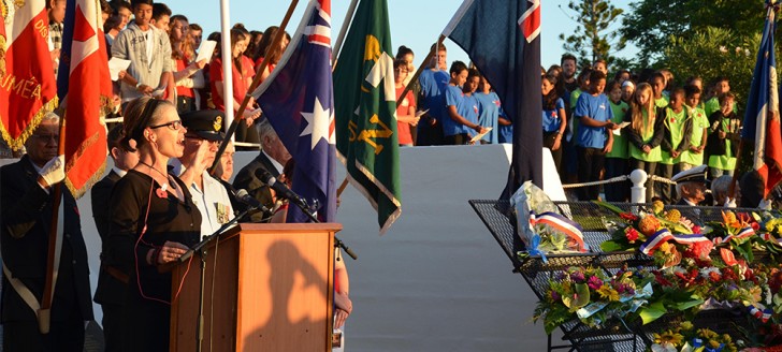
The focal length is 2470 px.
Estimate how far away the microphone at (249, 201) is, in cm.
1119.5
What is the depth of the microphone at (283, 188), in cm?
1142.2
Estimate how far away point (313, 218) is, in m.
11.512
